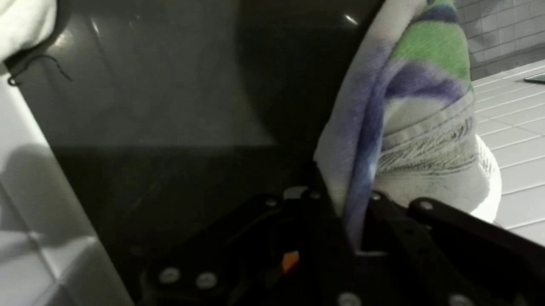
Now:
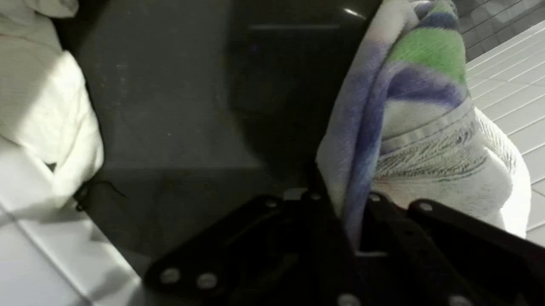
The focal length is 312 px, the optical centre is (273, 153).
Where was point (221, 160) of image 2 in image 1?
[184, 55]
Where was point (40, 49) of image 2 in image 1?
out of view
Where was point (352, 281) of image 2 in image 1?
on the gripper
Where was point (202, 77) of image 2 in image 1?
out of view
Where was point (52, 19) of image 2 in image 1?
out of view
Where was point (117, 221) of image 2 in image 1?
[47, 101]
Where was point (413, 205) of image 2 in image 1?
on the gripper
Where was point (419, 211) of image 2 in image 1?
on the gripper
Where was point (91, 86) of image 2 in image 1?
out of view
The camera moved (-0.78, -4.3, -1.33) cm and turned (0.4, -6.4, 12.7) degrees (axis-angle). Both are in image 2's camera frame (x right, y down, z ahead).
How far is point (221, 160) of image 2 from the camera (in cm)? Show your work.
In image 1: (184, 55)
Lens distortion: small
Corrected for the turn = (184, 55) rotated by (-0.4, 6.4, -12.7) degrees = (202, 78)
Parallax in y = 78 - 160 = -82 px
Pixels from centre = 78 - 153 = -75 px
Depth = (focal length × move down - pixels from centre × move ahead) / parallax = (312 × (-4.3) - (-75) × (-1.33)) / (-82) = (-1341.6 - 99.75) / (-82) = -1441.35 / (-82) = 17.6 cm
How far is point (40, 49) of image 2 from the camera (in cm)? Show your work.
In image 1: out of view, so can't triangulate
Depth ≈ 15.4 cm
